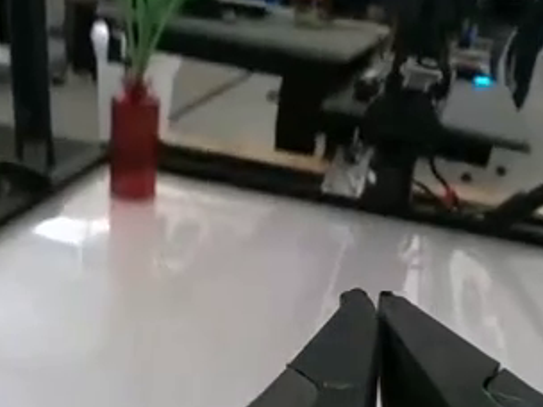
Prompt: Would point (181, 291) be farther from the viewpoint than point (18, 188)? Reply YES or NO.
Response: NO

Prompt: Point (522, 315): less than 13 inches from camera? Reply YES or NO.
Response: NO

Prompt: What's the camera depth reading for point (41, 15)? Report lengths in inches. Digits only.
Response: 93.8

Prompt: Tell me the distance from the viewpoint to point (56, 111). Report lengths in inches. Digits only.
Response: 149.1

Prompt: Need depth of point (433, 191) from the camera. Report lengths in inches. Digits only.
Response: 29.0

